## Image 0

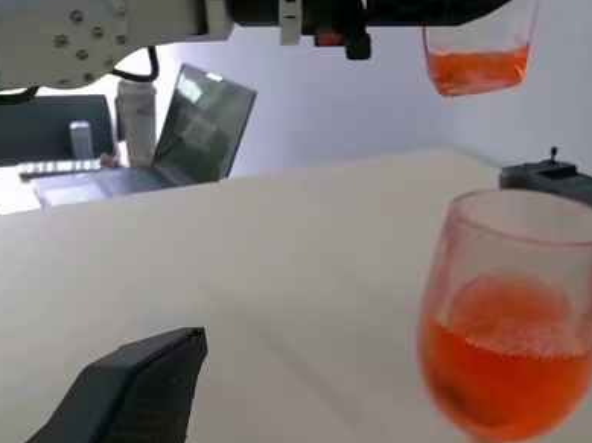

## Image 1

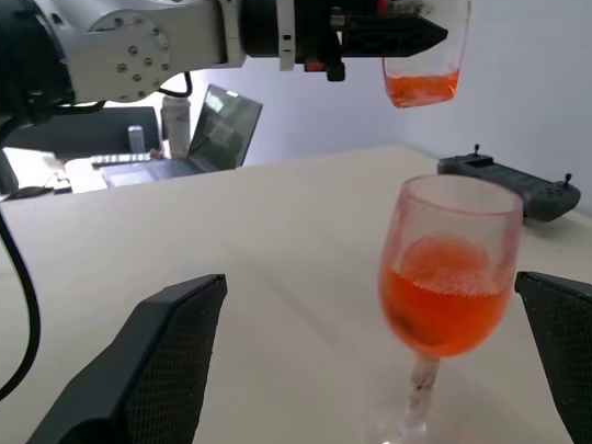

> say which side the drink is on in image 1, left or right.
right
